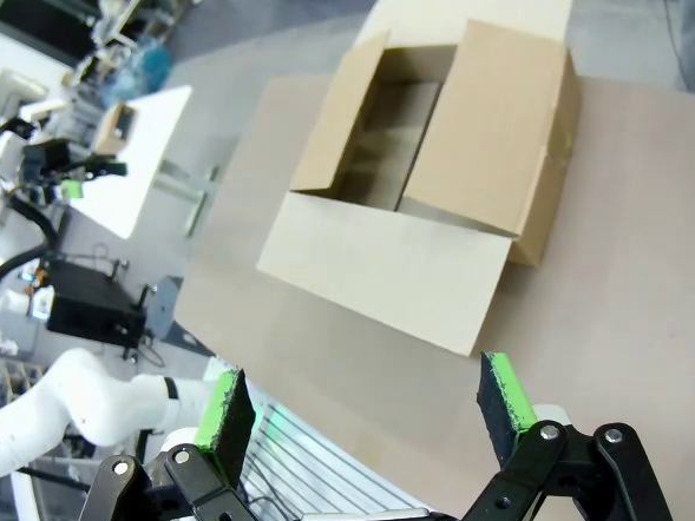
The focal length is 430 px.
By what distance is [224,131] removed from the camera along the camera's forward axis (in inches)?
110.58

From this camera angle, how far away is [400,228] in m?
0.474

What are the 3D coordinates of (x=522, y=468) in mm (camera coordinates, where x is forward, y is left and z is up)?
(83, -39, -46)

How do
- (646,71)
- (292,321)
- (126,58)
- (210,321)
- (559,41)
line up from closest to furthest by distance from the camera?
(559,41) → (292,321) → (210,321) → (646,71) → (126,58)

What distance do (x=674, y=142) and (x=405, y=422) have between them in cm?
48.7

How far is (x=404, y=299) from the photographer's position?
1.454ft

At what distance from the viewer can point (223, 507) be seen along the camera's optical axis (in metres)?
0.077

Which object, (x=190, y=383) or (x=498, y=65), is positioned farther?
(x=190, y=383)

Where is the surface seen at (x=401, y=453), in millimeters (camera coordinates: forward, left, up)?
(509, -69, -246)

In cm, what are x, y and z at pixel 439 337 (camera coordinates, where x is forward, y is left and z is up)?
(40.5, -8.9, -7.4)

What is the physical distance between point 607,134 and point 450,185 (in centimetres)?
23.5

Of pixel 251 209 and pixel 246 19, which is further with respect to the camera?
pixel 246 19

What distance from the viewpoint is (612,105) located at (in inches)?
17.83

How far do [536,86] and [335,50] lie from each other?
85.45 inches

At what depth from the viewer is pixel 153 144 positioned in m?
1.483

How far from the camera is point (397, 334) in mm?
567

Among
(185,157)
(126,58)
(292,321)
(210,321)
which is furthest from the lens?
(126,58)

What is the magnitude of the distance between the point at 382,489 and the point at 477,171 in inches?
20.93

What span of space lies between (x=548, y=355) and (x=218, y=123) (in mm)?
2925

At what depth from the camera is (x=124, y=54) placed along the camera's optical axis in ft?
12.160

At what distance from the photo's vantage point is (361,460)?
543mm

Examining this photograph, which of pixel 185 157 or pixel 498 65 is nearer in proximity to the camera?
pixel 498 65

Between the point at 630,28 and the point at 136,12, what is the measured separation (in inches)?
181.15
